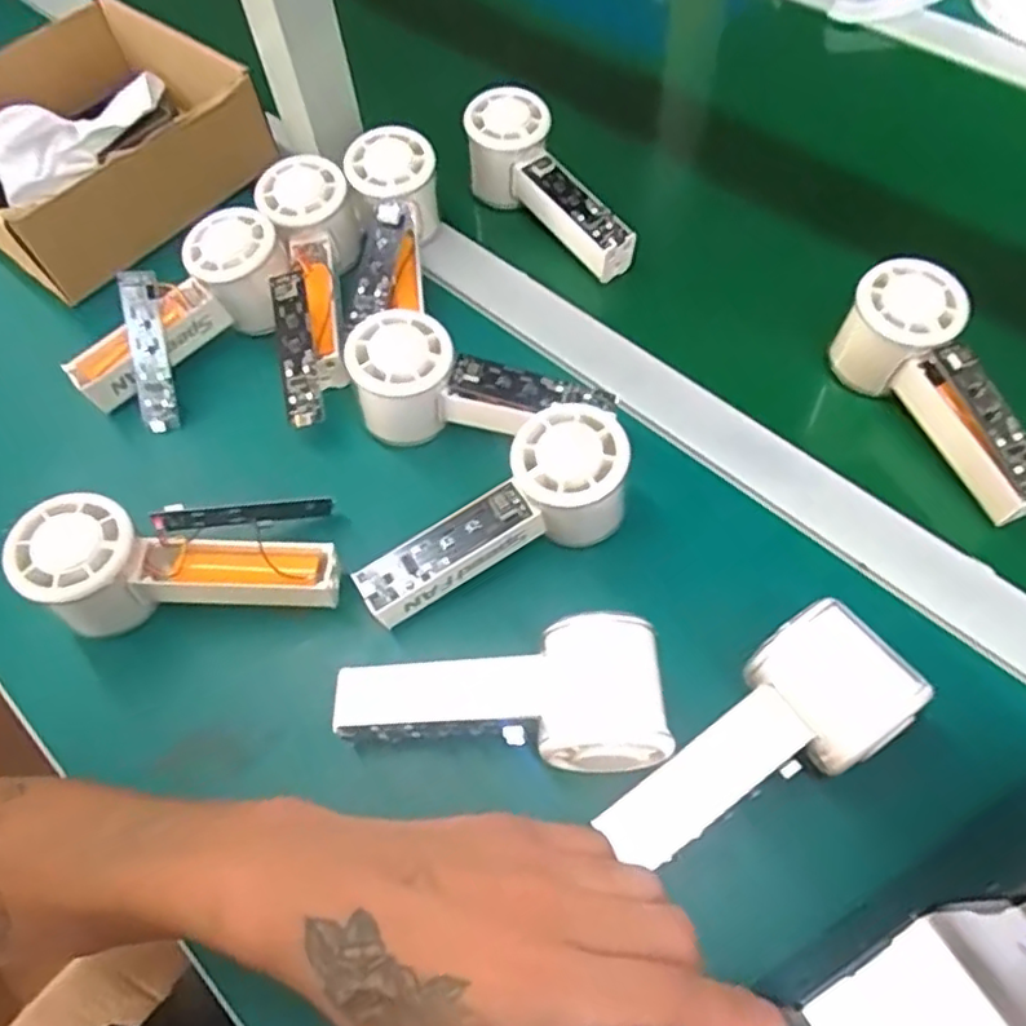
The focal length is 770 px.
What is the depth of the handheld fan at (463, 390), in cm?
42.6
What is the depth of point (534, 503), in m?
0.37
